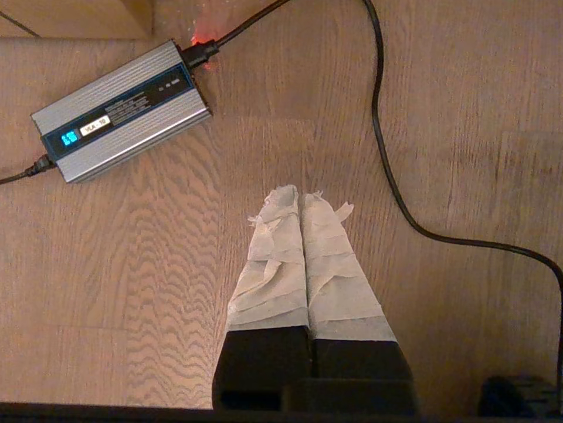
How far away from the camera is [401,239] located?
1.885 feet

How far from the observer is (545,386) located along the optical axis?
0.52 meters

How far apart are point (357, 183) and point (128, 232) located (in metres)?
0.35

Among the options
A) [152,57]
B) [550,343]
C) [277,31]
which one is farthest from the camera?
[550,343]

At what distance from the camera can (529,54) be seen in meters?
0.56

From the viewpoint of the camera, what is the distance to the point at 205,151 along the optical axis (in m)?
0.55

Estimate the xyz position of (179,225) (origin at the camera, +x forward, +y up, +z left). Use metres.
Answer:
(0.558, -0.021, 0.152)

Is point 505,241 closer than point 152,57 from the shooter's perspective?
No

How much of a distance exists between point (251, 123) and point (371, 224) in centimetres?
22.9

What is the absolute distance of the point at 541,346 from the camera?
0.60 m

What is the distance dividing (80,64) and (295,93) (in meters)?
0.31

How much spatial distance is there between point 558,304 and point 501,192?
0.632ft

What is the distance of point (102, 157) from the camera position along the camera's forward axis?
0.49 metres

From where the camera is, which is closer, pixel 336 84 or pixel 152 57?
pixel 152 57

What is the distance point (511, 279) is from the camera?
587 mm

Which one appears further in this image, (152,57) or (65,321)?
(65,321)

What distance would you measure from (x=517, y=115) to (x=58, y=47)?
667 millimetres

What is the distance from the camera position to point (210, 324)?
0.57 metres

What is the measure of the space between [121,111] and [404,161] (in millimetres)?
400

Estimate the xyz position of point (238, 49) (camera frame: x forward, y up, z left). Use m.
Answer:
(0.541, 0.230, 0.062)

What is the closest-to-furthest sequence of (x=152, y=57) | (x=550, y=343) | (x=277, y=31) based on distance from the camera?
(x=152, y=57), (x=277, y=31), (x=550, y=343)

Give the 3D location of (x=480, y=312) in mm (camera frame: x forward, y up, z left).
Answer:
(589, -153, -298)

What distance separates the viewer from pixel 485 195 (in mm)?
575
